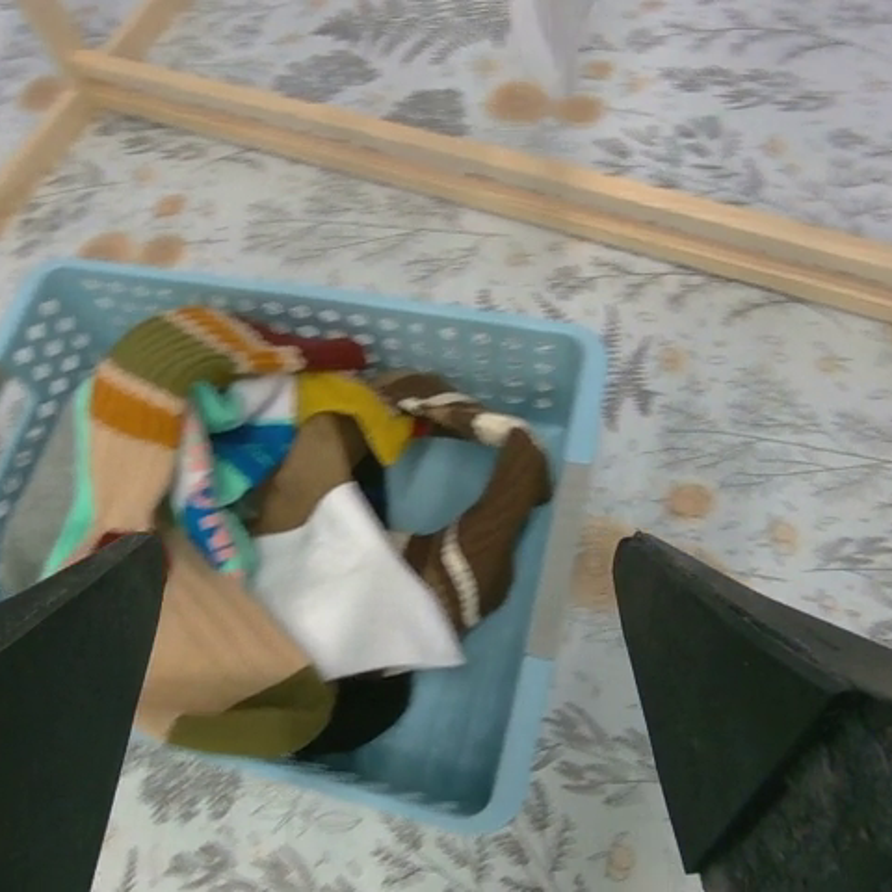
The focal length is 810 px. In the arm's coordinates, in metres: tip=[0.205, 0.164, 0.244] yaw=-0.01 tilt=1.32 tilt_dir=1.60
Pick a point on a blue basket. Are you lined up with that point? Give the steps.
Blue basket: at (441, 772)
Spot straight below the gripper: (477, 717)
Error right in the picture ≈ -0.018 m
Error up in the picture ≈ -0.022 m
Picture right, in the arm's axes = (cos(yaw), sin(yaw)) = (cos(-0.01), sin(-0.01)) = (1.000, -0.010)
Picture up, in the arm's axes = (-sin(yaw), cos(yaw)) = (0.010, 1.000)
Move = error right · picture right + error up · picture up = -0.018 · (1.000, -0.010) + (-0.022) · (0.010, 1.000) = (-0.018, -0.022) m
Goal = tip + move = (0.205, 0.164) + (-0.018, -0.022) = (0.187, 0.142) m
Length of the move = √((-0.018)² + (-0.022)²) = 0.028 m
Lined up (within 0.02 m)? 0.028 ≥ 0.02, so no
